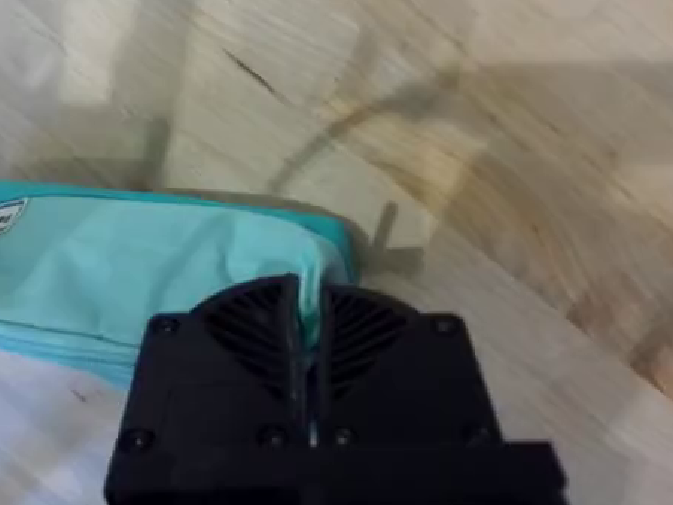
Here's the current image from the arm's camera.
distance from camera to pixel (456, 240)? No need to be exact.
0.25 meters
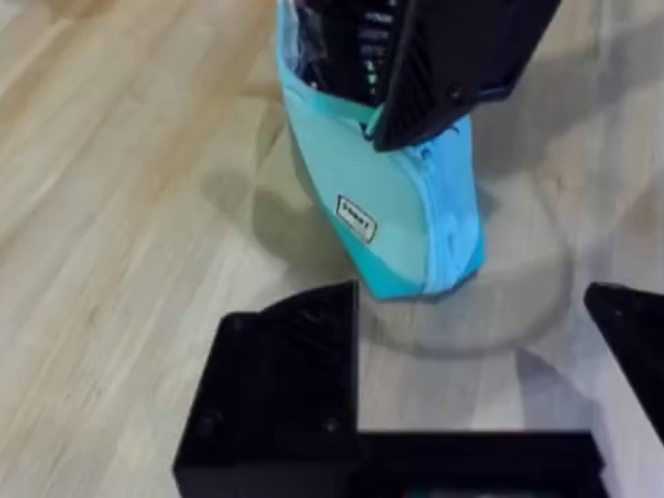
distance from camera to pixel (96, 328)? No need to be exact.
0.32 meters
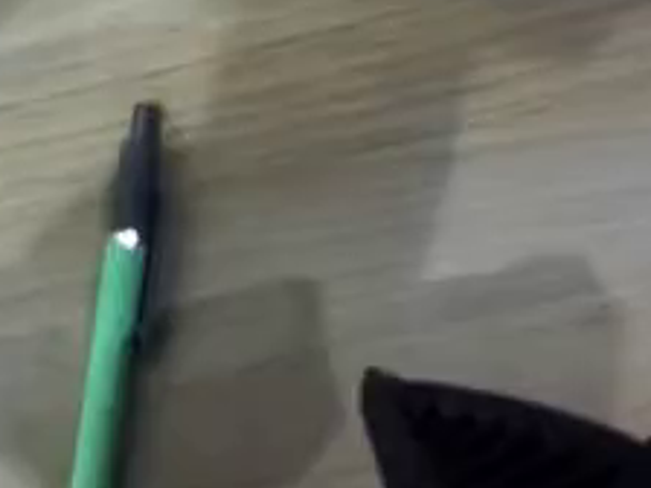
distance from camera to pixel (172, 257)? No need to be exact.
0.27 meters
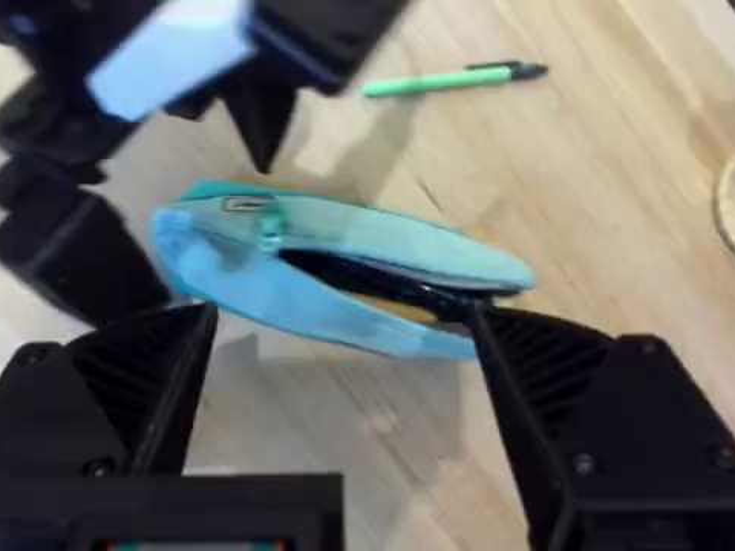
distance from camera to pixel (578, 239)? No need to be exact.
0.43 meters
